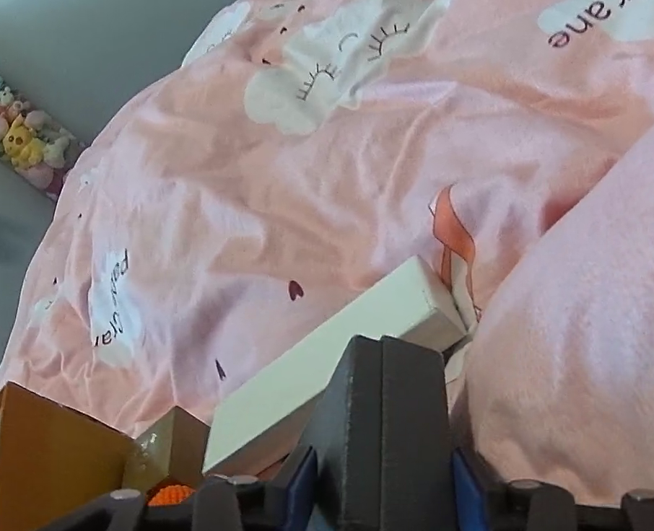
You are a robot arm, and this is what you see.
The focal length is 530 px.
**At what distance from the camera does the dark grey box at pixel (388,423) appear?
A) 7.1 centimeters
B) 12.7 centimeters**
B

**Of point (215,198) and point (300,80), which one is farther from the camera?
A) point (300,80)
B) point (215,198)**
A

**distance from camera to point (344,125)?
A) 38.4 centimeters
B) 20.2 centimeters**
A

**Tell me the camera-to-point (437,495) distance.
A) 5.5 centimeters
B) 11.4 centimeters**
B

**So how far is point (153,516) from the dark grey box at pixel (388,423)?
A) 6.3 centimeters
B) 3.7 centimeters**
A

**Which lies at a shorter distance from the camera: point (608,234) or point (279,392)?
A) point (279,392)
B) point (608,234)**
B

